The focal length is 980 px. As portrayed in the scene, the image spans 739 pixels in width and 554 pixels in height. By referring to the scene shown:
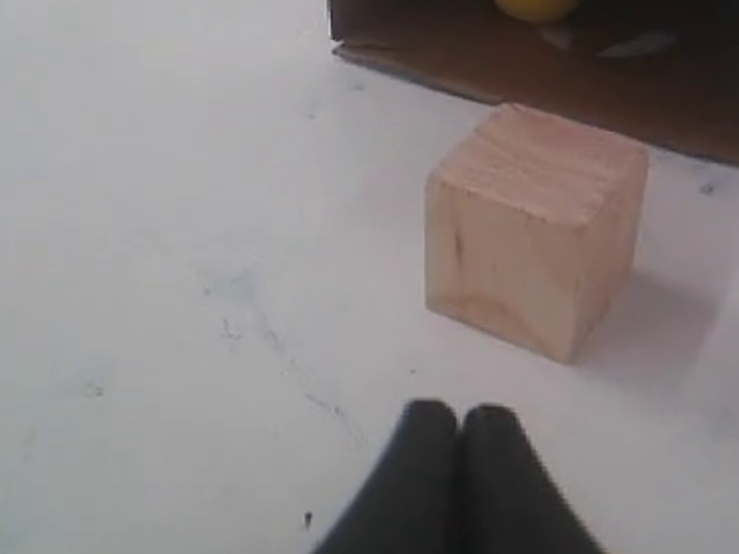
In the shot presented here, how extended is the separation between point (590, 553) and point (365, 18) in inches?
18.69

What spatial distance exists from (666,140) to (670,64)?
73 millimetres

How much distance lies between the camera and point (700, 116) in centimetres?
45.1

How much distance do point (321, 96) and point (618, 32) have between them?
0.551 feet

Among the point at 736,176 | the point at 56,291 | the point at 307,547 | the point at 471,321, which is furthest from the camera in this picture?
the point at 736,176

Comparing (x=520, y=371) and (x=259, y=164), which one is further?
(x=259, y=164)

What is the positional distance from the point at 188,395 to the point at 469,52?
25.5 cm

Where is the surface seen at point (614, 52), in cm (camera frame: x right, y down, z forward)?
(12.9, -11.9, 50.5)

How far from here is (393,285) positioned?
0.379 metres

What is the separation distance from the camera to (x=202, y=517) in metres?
0.306

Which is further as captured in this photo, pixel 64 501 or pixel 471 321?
pixel 471 321

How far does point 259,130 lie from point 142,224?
81 mm

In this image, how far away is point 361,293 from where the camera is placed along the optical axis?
37.7 cm

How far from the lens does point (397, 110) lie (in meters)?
0.476

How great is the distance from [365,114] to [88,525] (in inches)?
9.43

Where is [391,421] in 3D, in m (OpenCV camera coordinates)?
(0.007, 0.048, 0.328)

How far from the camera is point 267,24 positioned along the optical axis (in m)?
0.551

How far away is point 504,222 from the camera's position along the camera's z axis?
0.320 m

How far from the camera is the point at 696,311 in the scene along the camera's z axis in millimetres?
359

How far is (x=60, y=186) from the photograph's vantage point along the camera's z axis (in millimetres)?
439

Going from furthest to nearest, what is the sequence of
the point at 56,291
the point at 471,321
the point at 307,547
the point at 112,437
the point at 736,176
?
the point at 736,176 > the point at 56,291 > the point at 471,321 > the point at 112,437 > the point at 307,547

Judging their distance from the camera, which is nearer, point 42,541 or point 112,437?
point 42,541

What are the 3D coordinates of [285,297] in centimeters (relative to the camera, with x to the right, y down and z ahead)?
(-3.1, 0.8, 37.7)
